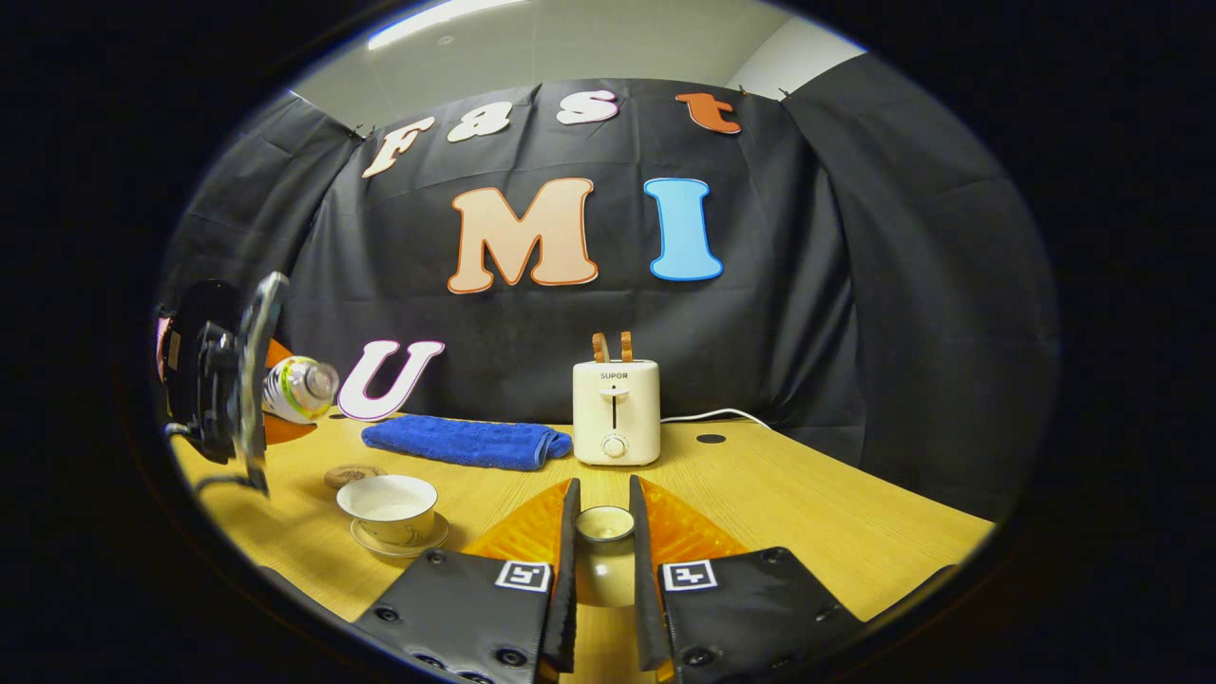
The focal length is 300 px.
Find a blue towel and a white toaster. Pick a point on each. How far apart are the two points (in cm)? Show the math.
Blue towel: at (491, 445), depth: about 45.8 cm
White toaster: at (614, 383), depth: about 43.0 cm
Difference across the image: about 24.0 cm
Depth difference = 45.8 - 43.0 = 2.8 cm
Straight-line distance = sqrt(difference across the image^2 + depth difference^2) = sqrt(24.0^2 + 2.8^2) = 24.2 cm
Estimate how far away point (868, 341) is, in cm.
53.5
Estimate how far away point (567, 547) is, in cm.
8.0
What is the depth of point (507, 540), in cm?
8.2
